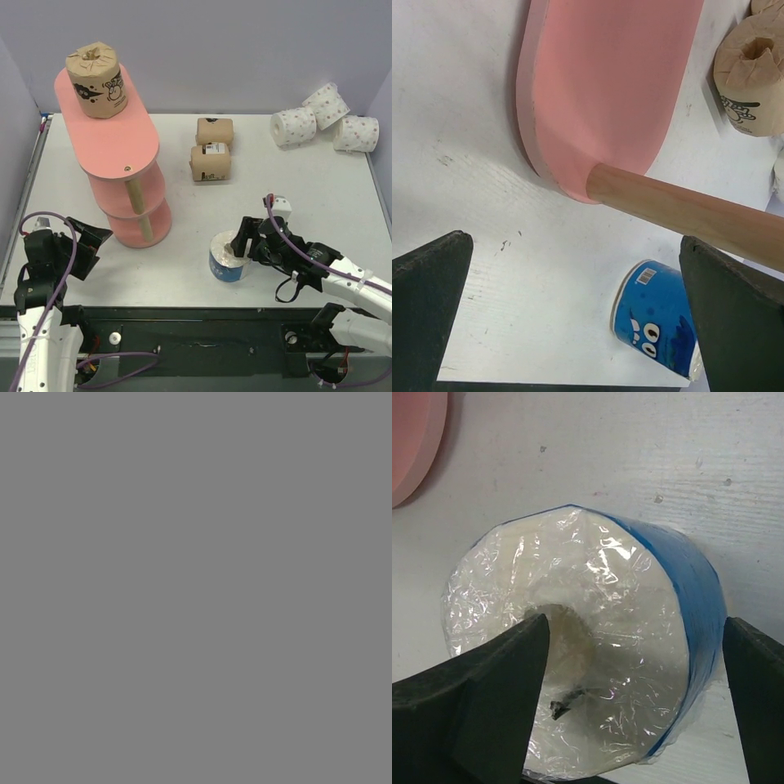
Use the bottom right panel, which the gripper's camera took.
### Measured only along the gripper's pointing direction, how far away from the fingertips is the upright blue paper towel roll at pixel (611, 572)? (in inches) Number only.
0.3

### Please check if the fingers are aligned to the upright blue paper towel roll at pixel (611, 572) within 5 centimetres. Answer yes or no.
yes

